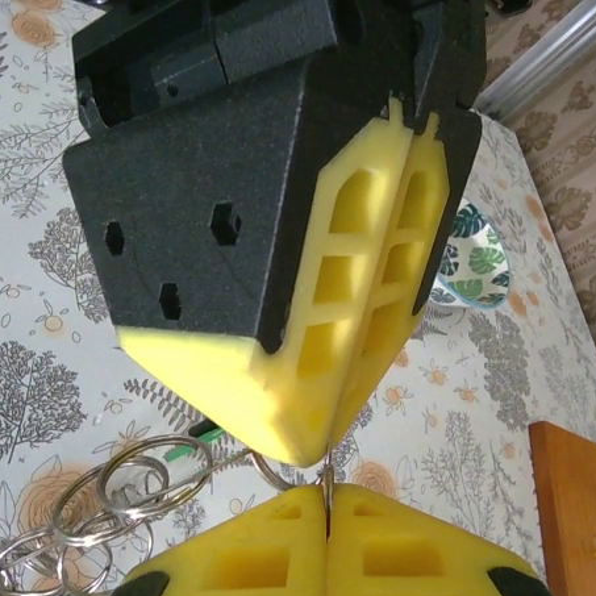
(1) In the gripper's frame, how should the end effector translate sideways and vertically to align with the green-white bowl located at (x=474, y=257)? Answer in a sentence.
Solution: It's 15.1 cm right and 8.7 cm down.
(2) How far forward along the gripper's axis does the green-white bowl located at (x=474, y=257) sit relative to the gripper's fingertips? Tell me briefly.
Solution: About 40.1 cm along the axis.
